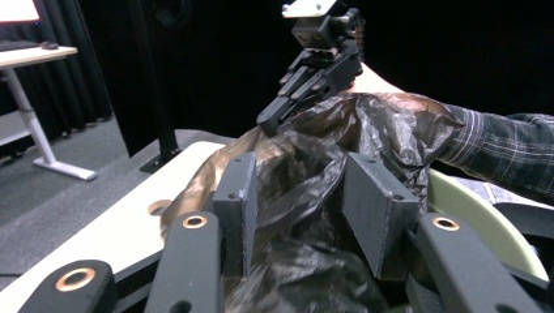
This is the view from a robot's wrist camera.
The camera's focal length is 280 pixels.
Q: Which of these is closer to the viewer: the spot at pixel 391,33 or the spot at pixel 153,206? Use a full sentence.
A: Looking at the spot at pixel 391,33 and the spot at pixel 153,206, the camera sits closer to the spot at pixel 153,206.
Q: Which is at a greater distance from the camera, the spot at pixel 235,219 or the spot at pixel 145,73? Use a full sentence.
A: Comparing the spot at pixel 235,219 with the spot at pixel 145,73, the object at greater depth is the spot at pixel 145,73.
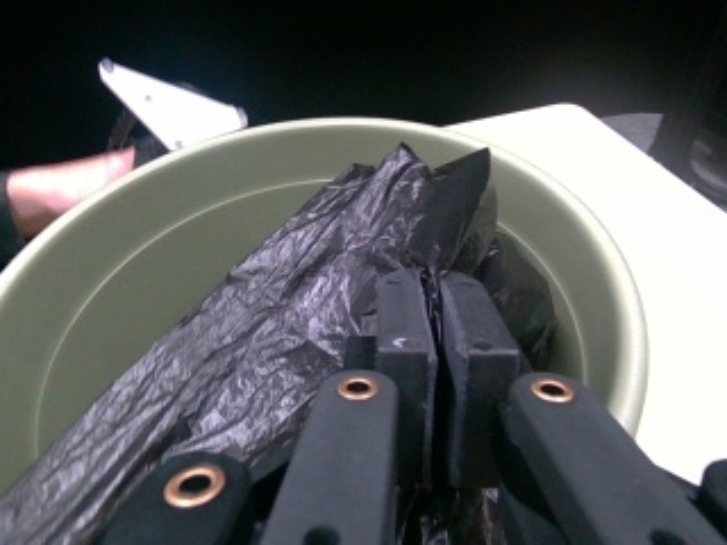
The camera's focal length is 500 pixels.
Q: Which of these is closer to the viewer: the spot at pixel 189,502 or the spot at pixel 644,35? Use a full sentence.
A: Looking at the spot at pixel 189,502 and the spot at pixel 644,35, the camera sits closer to the spot at pixel 189,502.
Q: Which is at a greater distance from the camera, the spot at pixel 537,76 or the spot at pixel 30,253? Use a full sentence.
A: Comparing the spot at pixel 537,76 with the spot at pixel 30,253, the object at greater depth is the spot at pixel 537,76.
